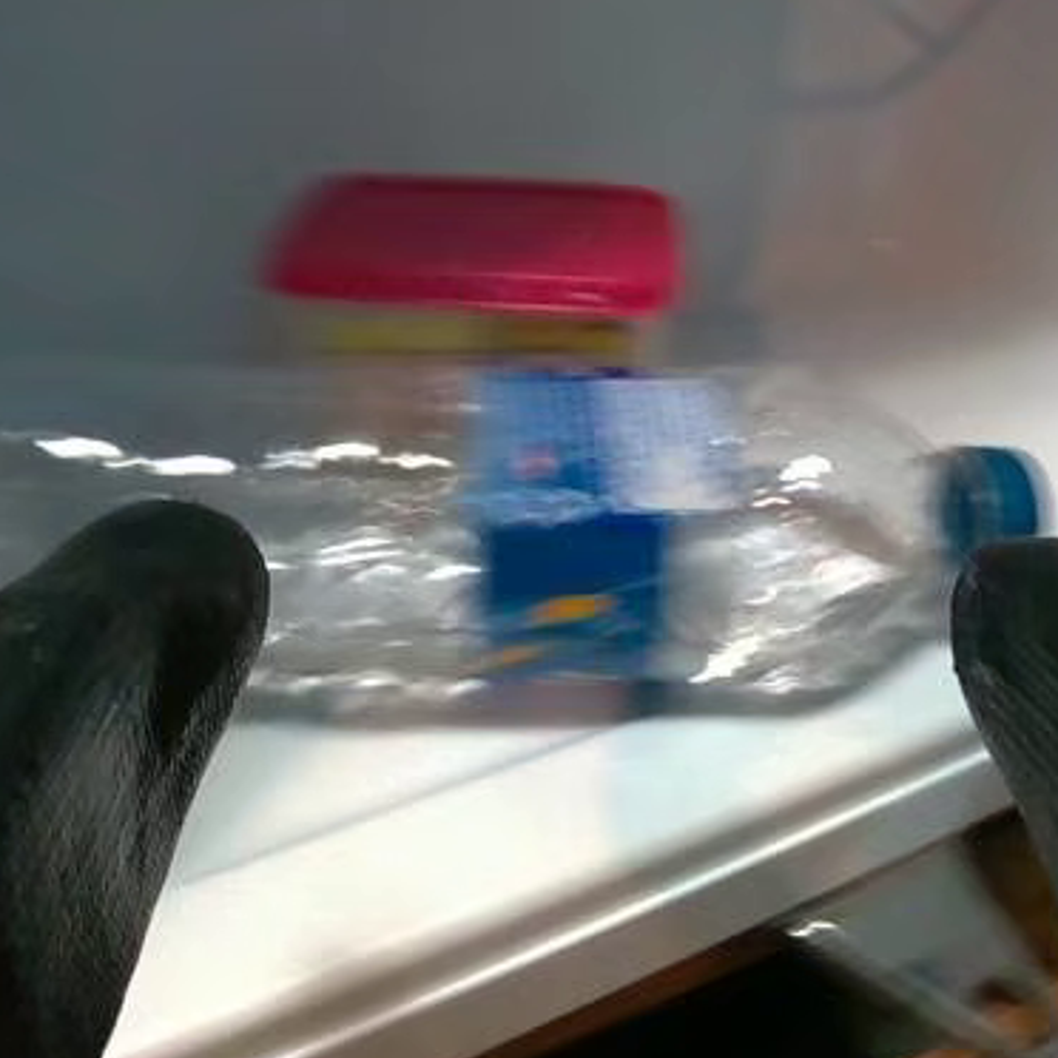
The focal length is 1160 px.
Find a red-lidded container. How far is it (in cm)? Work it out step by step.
Pixel: (393, 265)
Endpoints: (269, 263), (678, 273)
Size in pixels = sqrt((678 - 269)^2 + (273 - 263)^2) = 409 px
Physical size ≈ 8.6 cm
Depth = focal length * physical size / size in pixels = 1160 * 8.6 / 409 = 24.4 cm
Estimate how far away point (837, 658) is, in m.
0.224
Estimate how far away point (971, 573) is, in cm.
9.8
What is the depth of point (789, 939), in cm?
20.9
